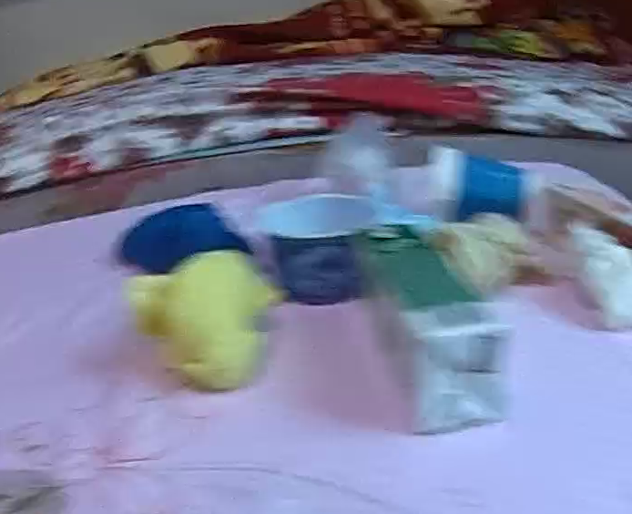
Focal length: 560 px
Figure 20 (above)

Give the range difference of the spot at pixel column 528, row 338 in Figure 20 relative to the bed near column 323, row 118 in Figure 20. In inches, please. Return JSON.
{"value_in": -14}
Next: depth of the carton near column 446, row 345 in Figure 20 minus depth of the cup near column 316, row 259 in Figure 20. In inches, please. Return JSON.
{"value_in": -5}
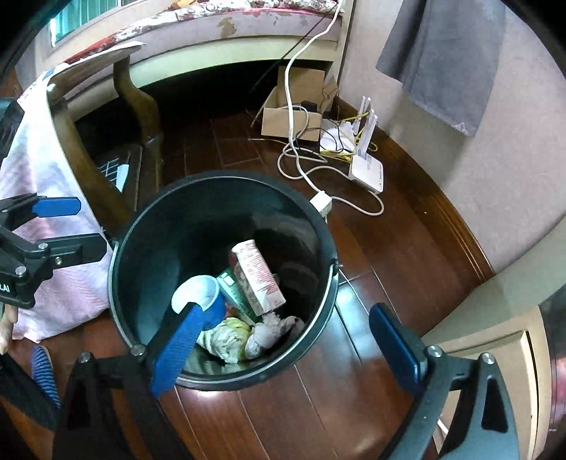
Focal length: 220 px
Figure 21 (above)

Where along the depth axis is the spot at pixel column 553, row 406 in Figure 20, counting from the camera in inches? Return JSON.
{"value_in": 10}
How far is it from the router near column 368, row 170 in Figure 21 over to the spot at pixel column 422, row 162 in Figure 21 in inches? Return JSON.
{"value_in": 8}
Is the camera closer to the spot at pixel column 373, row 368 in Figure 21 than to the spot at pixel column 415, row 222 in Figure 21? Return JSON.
{"value": true}
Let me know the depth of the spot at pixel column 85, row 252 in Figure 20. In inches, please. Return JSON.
{"value_in": 19}
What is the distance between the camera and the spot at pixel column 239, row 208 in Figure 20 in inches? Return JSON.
{"value_in": 21}
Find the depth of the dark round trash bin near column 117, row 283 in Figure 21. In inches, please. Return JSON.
{"value_in": 7}
